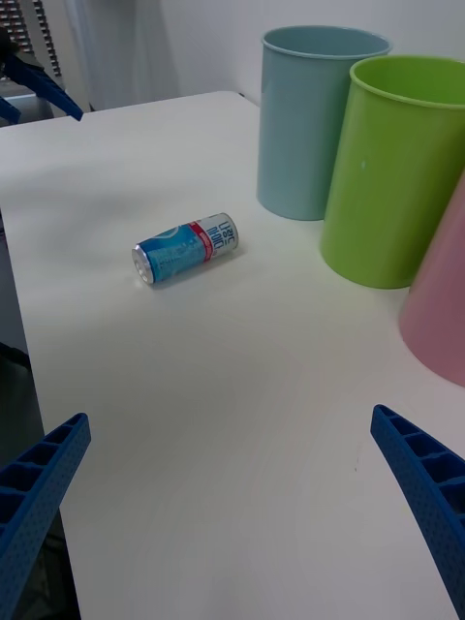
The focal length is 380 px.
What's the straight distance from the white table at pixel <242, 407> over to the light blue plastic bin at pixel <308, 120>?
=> The direct distance between the white table at pixel <242, 407> and the light blue plastic bin at pixel <308, 120> works out to 35.8 cm.
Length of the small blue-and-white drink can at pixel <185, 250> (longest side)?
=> Measured along its longest side, the small blue-and-white drink can at pixel <185, 250> is about 13.9 cm.
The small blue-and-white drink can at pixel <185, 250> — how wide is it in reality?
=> A gripper closing on the small blue-and-white drink can at pixel <185, 250> needs an opening of about 5.4 cm.
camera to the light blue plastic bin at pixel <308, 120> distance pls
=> Looking through the camera, the light blue plastic bin at pixel <308, 120> is about 47.2 cm away.
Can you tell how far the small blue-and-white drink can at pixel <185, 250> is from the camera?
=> From the lens, the small blue-and-white drink can at pixel <185, 250> is about 46.5 cm away.
